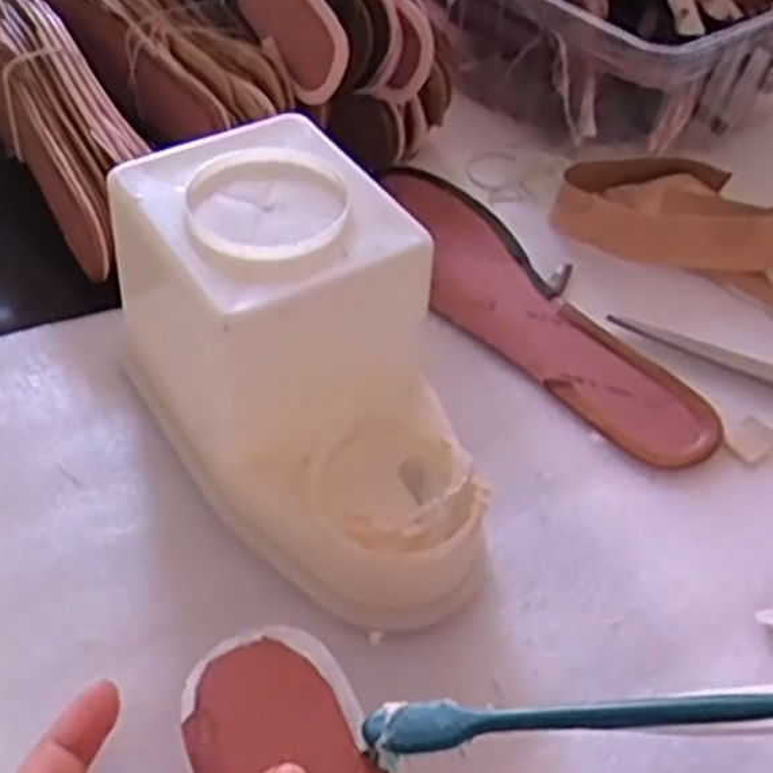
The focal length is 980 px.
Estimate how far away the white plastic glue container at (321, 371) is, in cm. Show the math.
Edge pixels: (264, 119), (380, 632)
Real size ≈ 21.8 cm
Size in pixels = √((380 − 264)² + (632 − 119)²) = 526 px
Depth = focal length × real size ÷ size in pixels = 980 × 21.8 ÷ 526 = 40.6 cm
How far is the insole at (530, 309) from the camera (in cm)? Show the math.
Edge pixels: (380, 176), (703, 461)
Real size ≈ 22.8 cm
Size in pixels = √((703 − 380)² + (461 − 176)²) = 431 px
Depth = focal length × real size ÷ size in pixels = 980 × 22.8 ÷ 431 = 51.8 cm
